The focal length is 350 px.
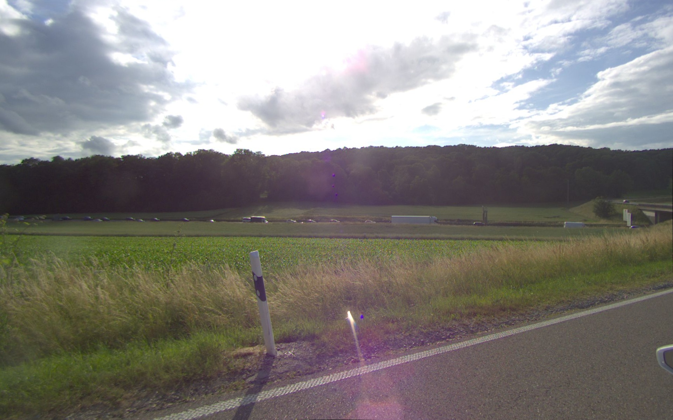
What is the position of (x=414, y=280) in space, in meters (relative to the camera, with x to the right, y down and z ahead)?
(1.57, 1.37, 7.16)

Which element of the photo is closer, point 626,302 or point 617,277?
point 626,302

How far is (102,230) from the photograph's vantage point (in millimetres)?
69506

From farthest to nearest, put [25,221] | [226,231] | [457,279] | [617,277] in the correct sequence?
[226,231]
[617,277]
[457,279]
[25,221]

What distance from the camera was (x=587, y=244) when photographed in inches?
430

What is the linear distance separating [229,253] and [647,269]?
1903 centimetres

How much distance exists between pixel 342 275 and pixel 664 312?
17.2ft

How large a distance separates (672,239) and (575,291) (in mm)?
11787

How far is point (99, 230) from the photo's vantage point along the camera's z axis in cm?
7044

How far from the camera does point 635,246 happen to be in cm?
1220

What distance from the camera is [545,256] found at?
30.2 feet

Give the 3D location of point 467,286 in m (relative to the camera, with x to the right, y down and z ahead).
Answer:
(2.69, 1.49, 7.22)

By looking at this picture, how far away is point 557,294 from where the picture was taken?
6.39 metres

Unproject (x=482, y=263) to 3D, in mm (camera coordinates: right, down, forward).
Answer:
(3476, 1178, 8367)

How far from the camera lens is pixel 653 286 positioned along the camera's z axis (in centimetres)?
732

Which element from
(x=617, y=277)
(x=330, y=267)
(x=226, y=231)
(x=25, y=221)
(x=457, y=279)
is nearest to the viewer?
(x=25, y=221)

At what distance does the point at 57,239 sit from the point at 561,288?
5015 centimetres

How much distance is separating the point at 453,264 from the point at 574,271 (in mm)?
3246

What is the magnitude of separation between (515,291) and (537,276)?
2390 millimetres

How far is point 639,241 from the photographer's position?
12.4m

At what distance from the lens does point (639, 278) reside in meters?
8.11

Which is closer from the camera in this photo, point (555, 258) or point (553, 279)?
point (553, 279)

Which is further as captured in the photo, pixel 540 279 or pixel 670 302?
pixel 540 279
